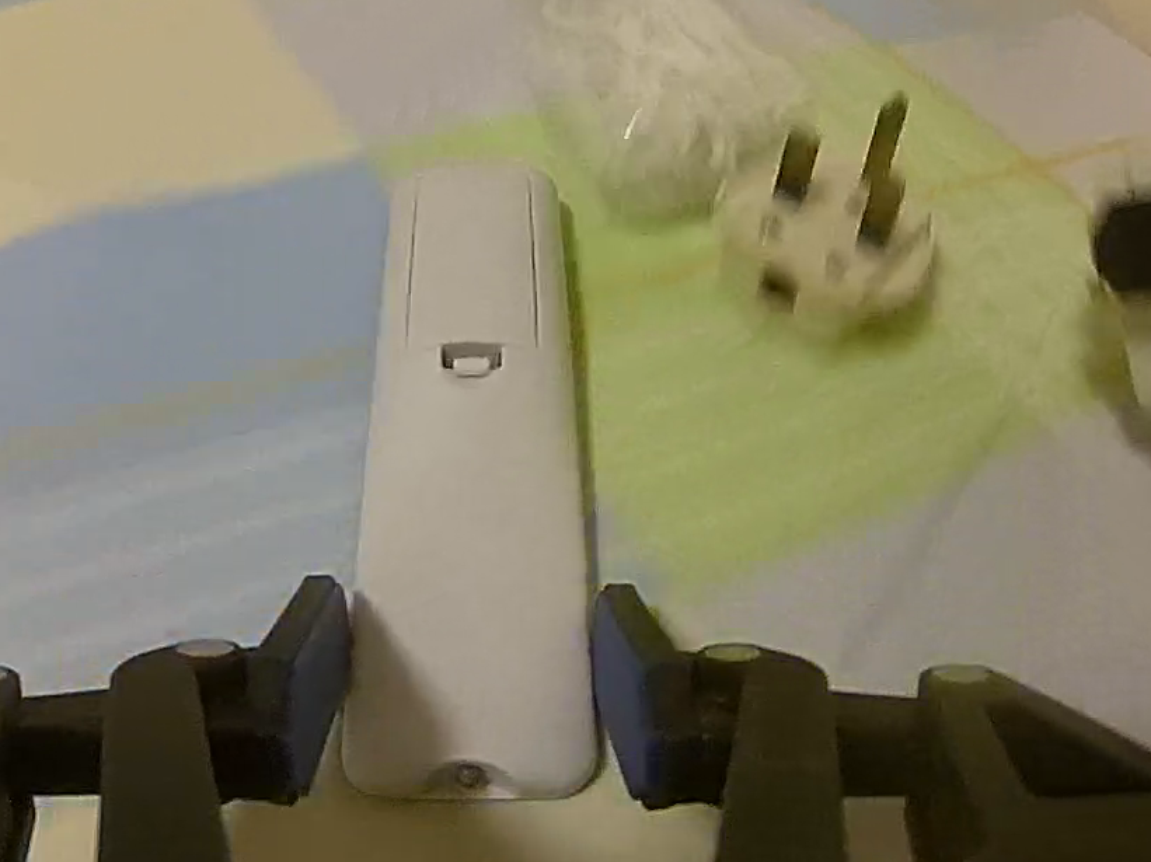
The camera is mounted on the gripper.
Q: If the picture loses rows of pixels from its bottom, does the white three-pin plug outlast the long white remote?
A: yes
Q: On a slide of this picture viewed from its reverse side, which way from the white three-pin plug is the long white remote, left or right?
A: right
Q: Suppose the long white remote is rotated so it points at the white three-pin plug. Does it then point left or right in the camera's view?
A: right
